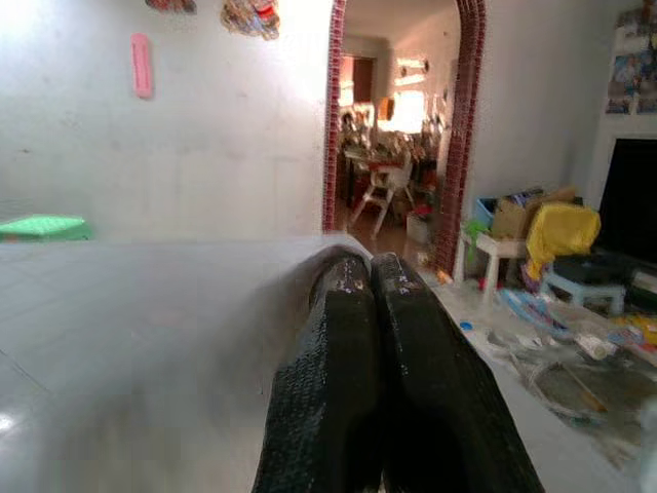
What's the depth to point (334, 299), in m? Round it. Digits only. 0.07
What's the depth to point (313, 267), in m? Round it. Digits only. 0.11
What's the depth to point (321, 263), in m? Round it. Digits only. 0.11
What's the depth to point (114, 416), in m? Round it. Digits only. 0.36
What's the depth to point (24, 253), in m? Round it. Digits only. 0.86
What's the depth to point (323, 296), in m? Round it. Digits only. 0.07
